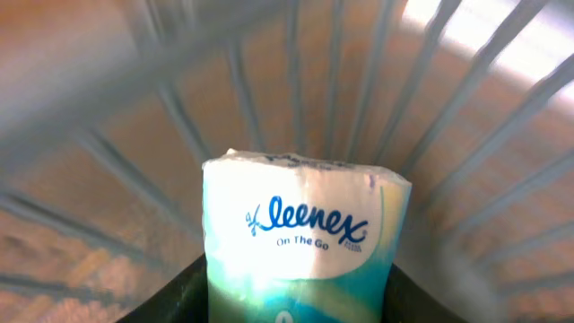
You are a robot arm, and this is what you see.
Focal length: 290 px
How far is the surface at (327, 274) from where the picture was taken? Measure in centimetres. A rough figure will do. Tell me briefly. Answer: Relative to the camera, the surface at (327, 274) sits at a depth of 7 centimeters.
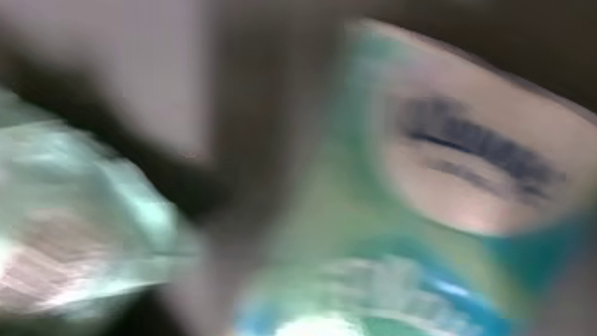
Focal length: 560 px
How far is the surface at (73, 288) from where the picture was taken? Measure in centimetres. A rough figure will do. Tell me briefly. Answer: Relative to the camera, the surface at (73, 288) sits at a depth of 12 centimeters.
